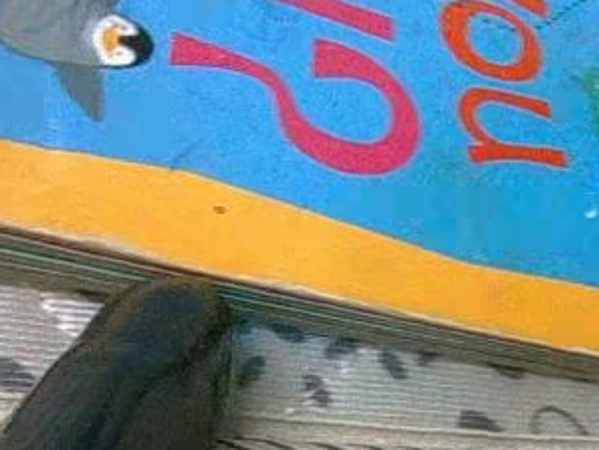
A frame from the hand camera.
### Give me the depth of the surface at column 272, row 193.
about 110 mm

### what depth is the surface at column 377, row 203 at
about 114 mm

### What distance is there between the surface at column 266, row 357 and the surface at column 195, row 153?
about 28 mm

### Range to the surface at column 195, row 153?
about 109 mm

### From the camera's point of view, is the surface at column 488, row 357 more than 240 mm away? True or false?
false

### Estimate the camera's range to the surface at column 119, row 276.
about 102 mm

### How far away from the viewer does the surface at column 266, row 357 sit?
about 109 mm

### From where this photo was taken, how far away is the surface at column 568, row 256?
about 120 mm

